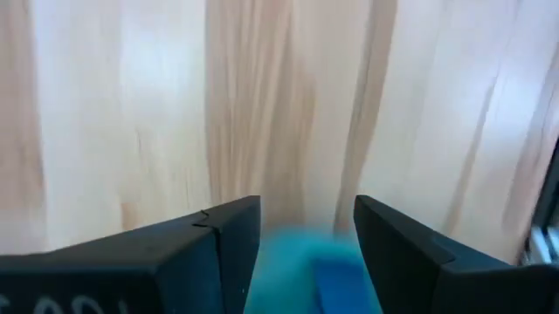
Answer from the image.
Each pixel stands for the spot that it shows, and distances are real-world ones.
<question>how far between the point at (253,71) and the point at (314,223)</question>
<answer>4.1 inches</answer>
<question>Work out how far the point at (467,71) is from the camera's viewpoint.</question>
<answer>6.8 inches</answer>
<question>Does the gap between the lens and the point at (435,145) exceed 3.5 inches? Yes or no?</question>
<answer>yes</answer>
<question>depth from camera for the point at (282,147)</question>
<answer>6.8 inches</answer>
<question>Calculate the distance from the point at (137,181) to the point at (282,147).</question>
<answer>3.5 inches</answer>
